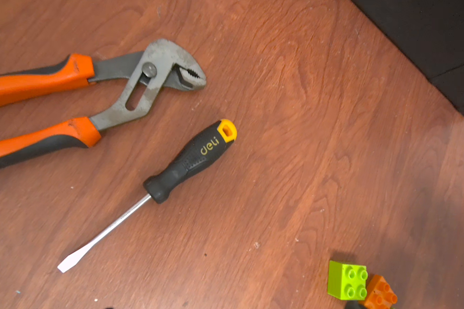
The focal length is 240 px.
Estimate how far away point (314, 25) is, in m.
0.283
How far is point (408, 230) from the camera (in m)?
0.303
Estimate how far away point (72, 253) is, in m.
0.176
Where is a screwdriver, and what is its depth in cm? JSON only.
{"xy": [206, 147], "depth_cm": 19.4}
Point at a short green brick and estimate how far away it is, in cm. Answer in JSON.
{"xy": [347, 277], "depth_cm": 23.7}
